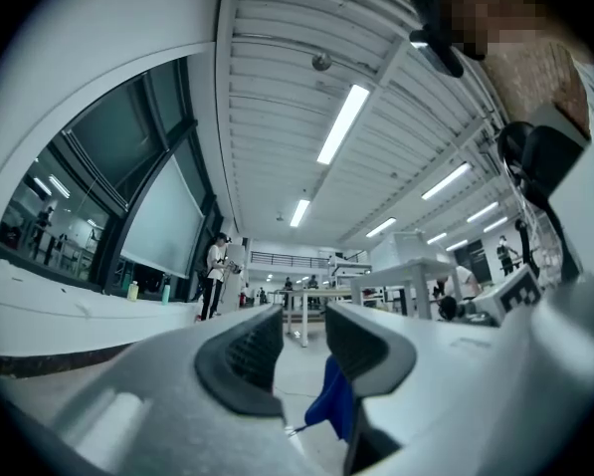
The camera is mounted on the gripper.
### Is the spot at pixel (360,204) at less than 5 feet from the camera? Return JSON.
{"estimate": false}

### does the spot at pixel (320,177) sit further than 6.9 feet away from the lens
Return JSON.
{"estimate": true}

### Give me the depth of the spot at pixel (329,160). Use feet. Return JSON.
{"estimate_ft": 7}

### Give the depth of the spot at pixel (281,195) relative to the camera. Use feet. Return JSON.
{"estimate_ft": 11}

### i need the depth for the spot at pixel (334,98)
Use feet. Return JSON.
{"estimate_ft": 5}

